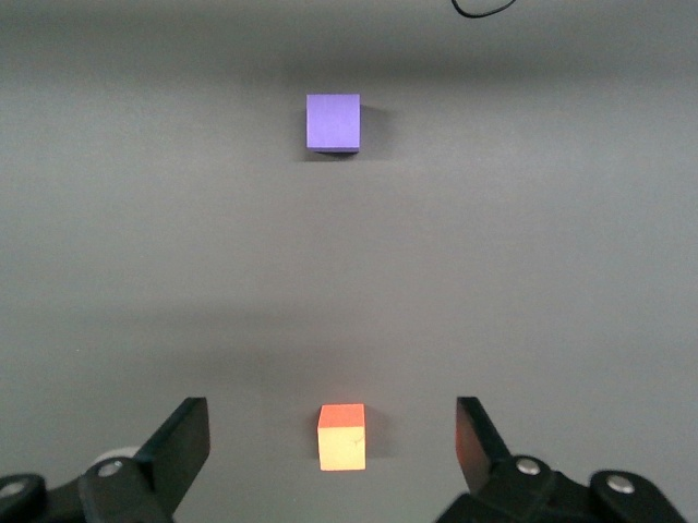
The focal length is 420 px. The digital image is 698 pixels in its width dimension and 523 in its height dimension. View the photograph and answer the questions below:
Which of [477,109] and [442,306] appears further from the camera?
[442,306]

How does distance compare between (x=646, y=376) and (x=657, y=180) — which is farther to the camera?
(x=646, y=376)

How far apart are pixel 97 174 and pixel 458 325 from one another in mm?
528

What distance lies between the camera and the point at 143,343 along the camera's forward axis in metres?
0.59

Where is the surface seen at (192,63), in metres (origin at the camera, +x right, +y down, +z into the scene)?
(-0.203, -0.255, 0.535)

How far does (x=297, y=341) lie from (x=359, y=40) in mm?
403

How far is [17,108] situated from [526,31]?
0.66 meters

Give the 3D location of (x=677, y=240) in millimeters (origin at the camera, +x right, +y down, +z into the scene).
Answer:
(434, -31, 556)

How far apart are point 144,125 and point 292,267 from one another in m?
0.27

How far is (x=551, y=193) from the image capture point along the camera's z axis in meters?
0.55

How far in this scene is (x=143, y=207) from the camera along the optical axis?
0.56m

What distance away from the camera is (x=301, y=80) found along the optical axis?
0.54 m

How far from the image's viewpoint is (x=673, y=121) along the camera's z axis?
0.53 m

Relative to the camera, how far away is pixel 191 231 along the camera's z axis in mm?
568

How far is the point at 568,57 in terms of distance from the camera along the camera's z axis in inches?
20.63

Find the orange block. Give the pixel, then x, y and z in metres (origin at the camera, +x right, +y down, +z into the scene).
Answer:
[340,437], at (-0.014, 0.226, 0.546)

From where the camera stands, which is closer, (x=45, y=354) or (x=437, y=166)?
(x=437, y=166)

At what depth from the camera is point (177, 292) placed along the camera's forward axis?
58.2 cm
